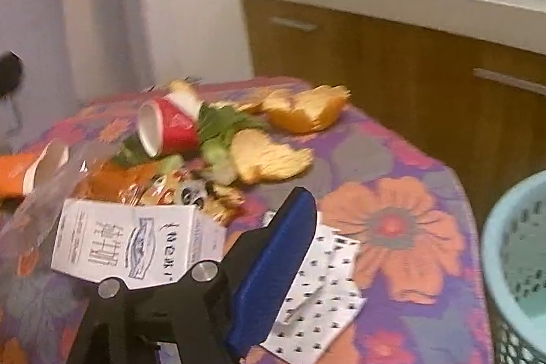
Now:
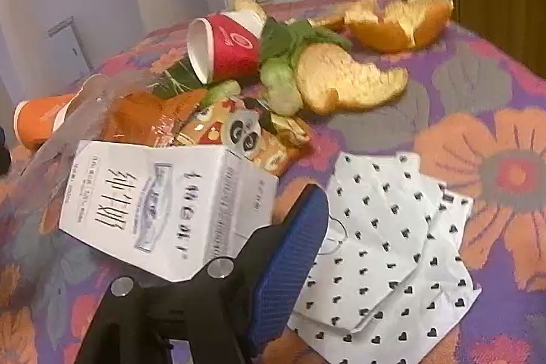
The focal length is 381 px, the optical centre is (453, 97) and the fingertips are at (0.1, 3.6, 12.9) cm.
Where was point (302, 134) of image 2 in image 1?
[238, 199]
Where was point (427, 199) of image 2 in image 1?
[327, 241]
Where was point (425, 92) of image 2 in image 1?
[327, 166]
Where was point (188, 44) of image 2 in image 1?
[139, 122]
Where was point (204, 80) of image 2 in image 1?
[152, 153]
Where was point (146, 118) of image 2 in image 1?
[113, 184]
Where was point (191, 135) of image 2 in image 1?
[150, 198]
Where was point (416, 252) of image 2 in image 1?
[321, 275]
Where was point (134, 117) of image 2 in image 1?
[104, 183]
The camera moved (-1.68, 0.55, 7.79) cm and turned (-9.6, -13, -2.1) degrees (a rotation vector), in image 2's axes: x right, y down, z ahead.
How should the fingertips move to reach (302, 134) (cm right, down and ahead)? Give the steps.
Same point in image 1: (238, 199)
Lens distortion: too large to triangulate
Depth by eye ≈ 19.3 cm
Right of the camera ≈ -8.1 cm
Down from the camera ≈ 2.0 cm
Offset = (right, down, depth) - fingertips = (-8.1, 2.0, 19.3) - (0.1, 3.6, 12.9) = (-8.2, -1.6, 6.4) cm
If I closed now, would that point be between the fingertips? no
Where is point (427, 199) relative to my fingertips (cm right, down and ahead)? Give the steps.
Same point in image 1: (327, 241)
Lens distortion: too large to triangulate
Depth by eye ≈ 14.8 cm
Right of the camera = (x - centre x) * depth / focal length = (427 - 453) * 14.8 / 381 = -1.0 cm
Down from the camera = (y - centre y) * depth / focal length = (199 - 97) * 14.8 / 381 = 4.0 cm
Offset = (right, down, depth) - fingertips = (-1.0, 4.0, 14.8) - (0.1, 3.6, 12.9) = (-1.1, 0.4, 1.9) cm
If I closed now, would that point be between the fingertips? no
